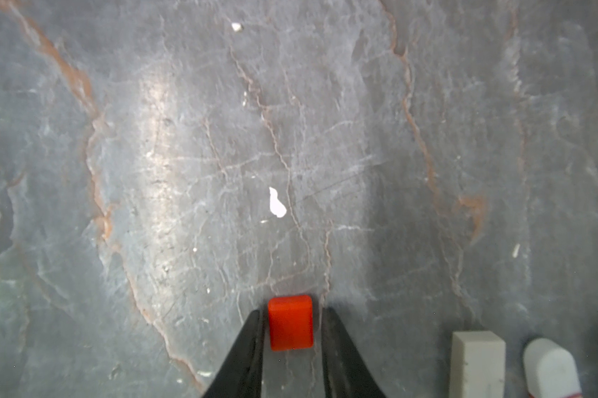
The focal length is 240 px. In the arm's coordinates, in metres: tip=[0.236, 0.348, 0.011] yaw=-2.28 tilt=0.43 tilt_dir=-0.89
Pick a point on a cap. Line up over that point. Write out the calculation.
Cap: pixel (290, 322)
Spot straight below the gripper: (294, 319)
Gap right in the image ≈ -0.001 m
Gap up in the image ≈ 0.000 m
Image right, in the arm's axes = (cos(yaw), sin(yaw)) = (cos(-2.28), sin(-2.28)) = (-0.651, -0.759)
Image up, in the arm's axes = (-sin(yaw), cos(yaw)) = (0.759, -0.651)
Move = gap right × image right + gap up × image up = -0.001 × (-0.651, -0.759) + 0.000 × (0.759, -0.651) = (0.001, 0.001) m
New position = tip + move = (0.236, 0.348) + (0.001, 0.001) = (0.237, 0.349) m
Length of the move = √(0.001² + 0.001²) = 0.001 m
Already lined up (within 0.02 m)? 0.001 < 0.02, so yes
